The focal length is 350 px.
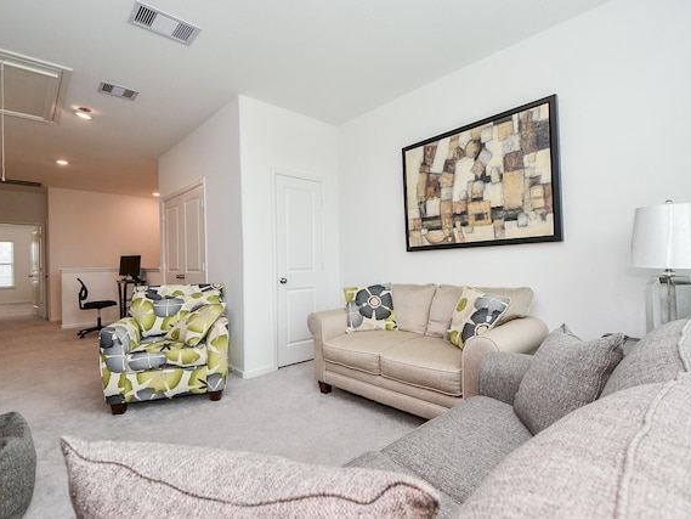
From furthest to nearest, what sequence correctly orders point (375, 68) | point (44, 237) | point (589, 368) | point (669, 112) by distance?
1. point (44, 237)
2. point (375, 68)
3. point (669, 112)
4. point (589, 368)

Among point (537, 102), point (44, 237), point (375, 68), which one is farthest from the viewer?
point (44, 237)

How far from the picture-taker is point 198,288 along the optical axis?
3.35 m

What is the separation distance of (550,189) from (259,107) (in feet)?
8.95

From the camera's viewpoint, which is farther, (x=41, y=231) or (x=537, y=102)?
(x=41, y=231)

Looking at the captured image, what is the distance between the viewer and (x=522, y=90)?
268 centimetres

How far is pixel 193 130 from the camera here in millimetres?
4137

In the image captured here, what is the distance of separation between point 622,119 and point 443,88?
1.41 m

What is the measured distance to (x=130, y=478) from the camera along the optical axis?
38cm

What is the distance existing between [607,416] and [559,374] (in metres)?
0.88

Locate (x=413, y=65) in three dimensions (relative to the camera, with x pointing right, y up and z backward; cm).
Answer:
(57, 164, -296)

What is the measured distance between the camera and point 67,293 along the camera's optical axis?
624 cm

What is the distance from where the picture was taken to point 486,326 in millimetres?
2293

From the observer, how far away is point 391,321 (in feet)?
10.1

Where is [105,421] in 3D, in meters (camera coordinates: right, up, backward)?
(-1.69, -1.13, -2.41)

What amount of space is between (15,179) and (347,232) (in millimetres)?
6157

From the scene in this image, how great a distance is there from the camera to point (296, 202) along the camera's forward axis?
3.83 meters

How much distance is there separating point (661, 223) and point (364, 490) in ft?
7.01

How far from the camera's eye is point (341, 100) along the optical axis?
355 centimetres

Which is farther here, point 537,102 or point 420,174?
point 420,174

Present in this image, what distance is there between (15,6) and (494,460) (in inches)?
138

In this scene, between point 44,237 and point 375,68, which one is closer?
point 375,68

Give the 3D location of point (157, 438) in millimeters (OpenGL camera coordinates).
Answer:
(-1185, -1121, -2162)
